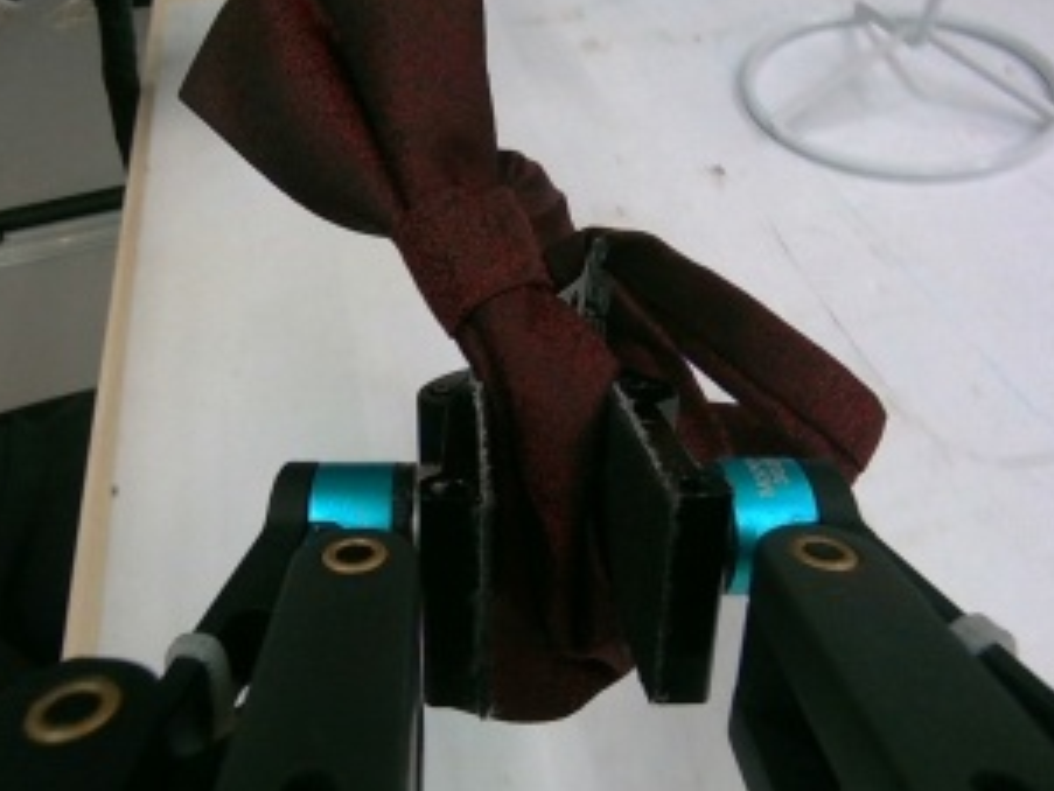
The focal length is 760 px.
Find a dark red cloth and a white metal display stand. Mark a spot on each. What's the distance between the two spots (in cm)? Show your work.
Dark red cloth: at (334, 82), depth ≈ 10.4 cm
White metal display stand: at (880, 64), depth ≈ 36.7 cm
Difference in the image plane ≈ 25.2 cm
Depth difference = 36.7 - 10.4 = 26.3 cm
Straight-line distance = sqrt(difference in the image plane^2 + depth difference^2) = sqrt(25.2^2 + 26.3^2) = 36.4 cm
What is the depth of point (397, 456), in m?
0.258
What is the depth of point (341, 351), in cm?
29.2
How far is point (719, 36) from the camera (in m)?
0.399
